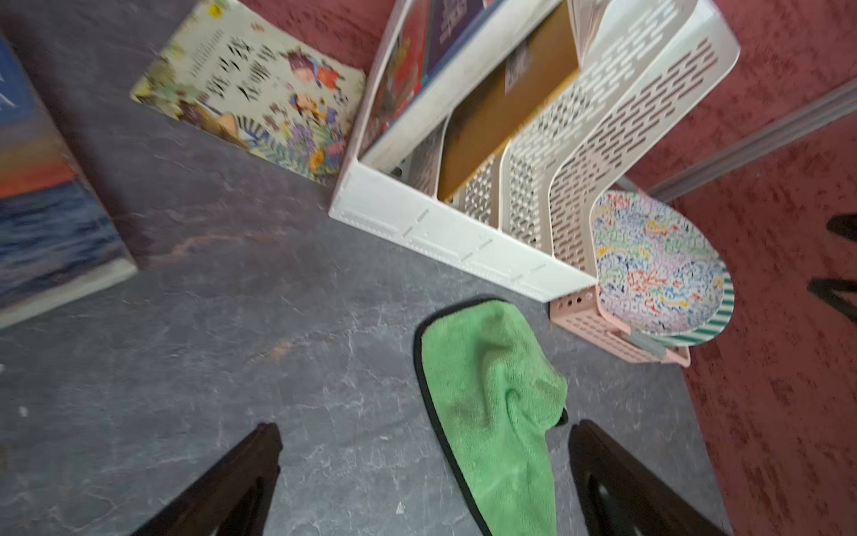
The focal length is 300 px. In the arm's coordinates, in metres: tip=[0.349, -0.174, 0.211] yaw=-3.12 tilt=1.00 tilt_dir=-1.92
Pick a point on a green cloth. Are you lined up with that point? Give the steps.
Green cloth: pixel (495, 400)
Going straight down, the gripper lands at: (308, 423)
Error right in the picture ≈ 0.178 m
Error up in the picture ≈ 0.018 m
Picture right, in the arm's axes = (cos(yaw), sin(yaw)) = (cos(-3.12), sin(-3.12)) = (-1.000, -0.022)
Picture up, in the arm's axes = (-sin(yaw), cos(yaw)) = (0.022, -1.000)
Move = error right · picture right + error up · picture up = 0.178 · (-1.000, -0.022) + 0.018 · (0.022, -1.000) = (-0.178, -0.022) m
Goal = tip + move = (0.349, -0.174) + (-0.178, -0.022) = (0.171, -0.196) m
Length of the move = √((-0.178)² + (-0.022)²) = 0.179 m
Lined up (within 0.02 m)? 0.179 ≥ 0.02, so no
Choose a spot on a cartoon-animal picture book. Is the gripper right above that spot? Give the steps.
Cartoon-animal picture book: pixel (233, 79)
Going straight down, the gripper lands at: (308, 423)
Error right in the picture ≈ -0.127 m
Error up in the picture ≈ 0.311 m
Picture right, in the arm's axes = (cos(yaw), sin(yaw)) = (cos(-3.12), sin(-3.12)) = (-1.000, -0.022)
Picture up, in the arm's axes = (-sin(yaw), cos(yaw)) = (0.022, -1.000)
Move = error right · picture right + error up · picture up = -0.127 · (-1.000, -0.022) + 0.311 · (0.022, -1.000) = (0.134, -0.308) m
Goal = tip + move = (0.349, -0.174) + (0.134, -0.308) = (0.483, -0.482) m
Length of the move = √(0.134² + (-0.308)²) = 0.336 m
Lined up (within 0.02 m)? 0.336 ≥ 0.02, so no
